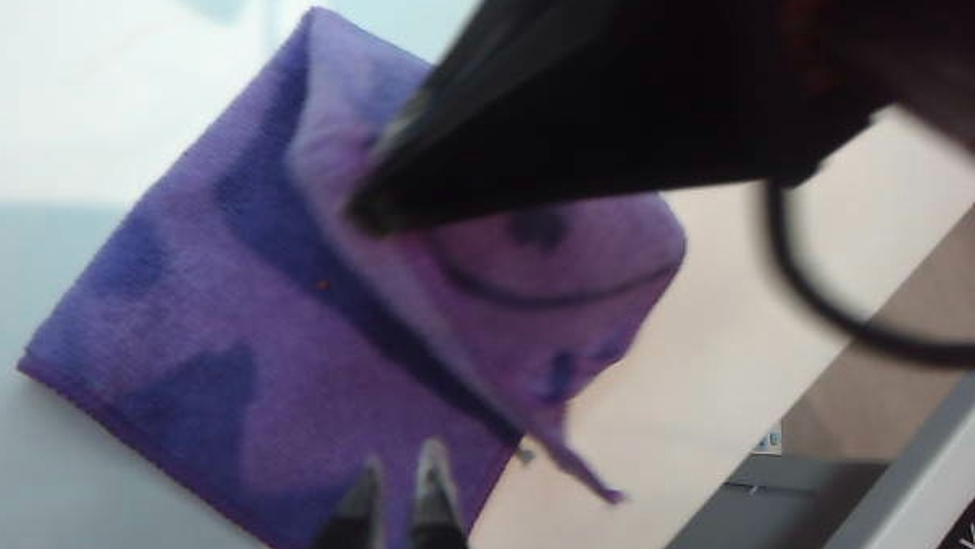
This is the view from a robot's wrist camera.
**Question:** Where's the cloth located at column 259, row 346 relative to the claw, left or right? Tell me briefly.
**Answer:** Pretty sure it's left.

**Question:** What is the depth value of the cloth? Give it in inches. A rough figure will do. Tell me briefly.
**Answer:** It's roughly 9 inches from the lens.

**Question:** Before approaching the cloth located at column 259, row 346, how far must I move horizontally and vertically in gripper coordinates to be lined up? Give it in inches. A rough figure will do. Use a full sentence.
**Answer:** It's 2 inches to the left and 3 inches down in the gripper's frame.

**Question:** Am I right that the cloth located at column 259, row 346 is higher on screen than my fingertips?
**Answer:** Yes.

